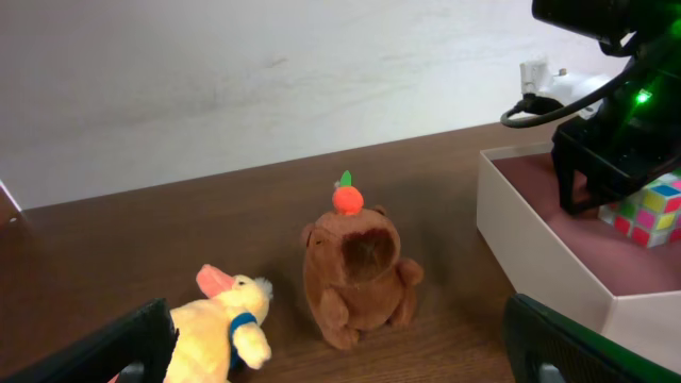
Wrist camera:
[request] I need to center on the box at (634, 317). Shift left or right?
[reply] Relative to the gripper, the box at (634, 317) is on the right.
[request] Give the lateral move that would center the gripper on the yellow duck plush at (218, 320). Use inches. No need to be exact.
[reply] The lateral shift required before the jaws line up with the yellow duck plush at (218, 320) is 4 inches left.
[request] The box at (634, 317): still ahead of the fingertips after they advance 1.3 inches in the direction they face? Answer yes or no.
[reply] Yes
